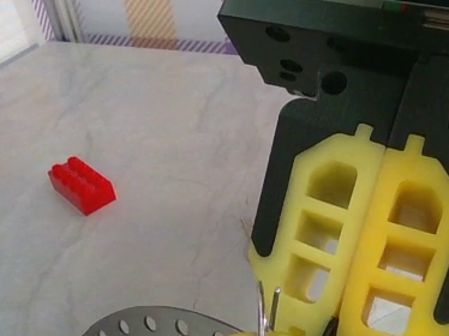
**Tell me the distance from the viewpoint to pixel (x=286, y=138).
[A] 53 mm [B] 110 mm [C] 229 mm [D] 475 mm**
B

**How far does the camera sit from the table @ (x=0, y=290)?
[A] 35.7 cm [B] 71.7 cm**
A

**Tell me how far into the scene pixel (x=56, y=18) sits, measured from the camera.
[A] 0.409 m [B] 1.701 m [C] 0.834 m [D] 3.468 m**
C

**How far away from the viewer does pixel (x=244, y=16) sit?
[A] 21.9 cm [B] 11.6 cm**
B

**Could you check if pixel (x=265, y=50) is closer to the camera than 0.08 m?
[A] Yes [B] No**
B

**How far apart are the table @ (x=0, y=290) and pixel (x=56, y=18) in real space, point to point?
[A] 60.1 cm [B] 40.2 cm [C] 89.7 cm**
A

